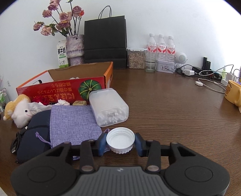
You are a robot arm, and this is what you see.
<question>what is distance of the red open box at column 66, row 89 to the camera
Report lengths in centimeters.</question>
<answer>26.2 centimeters</answer>
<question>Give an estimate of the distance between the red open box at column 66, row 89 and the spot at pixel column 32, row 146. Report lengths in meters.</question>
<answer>0.173 meters</answer>
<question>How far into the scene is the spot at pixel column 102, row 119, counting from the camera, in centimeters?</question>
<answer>20.2 centimeters</answer>
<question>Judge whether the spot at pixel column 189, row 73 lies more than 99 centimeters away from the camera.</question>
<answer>No</answer>
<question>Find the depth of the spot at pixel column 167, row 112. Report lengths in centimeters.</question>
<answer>24.5 centimeters</answer>
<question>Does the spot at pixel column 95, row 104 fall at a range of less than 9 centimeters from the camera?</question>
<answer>No</answer>
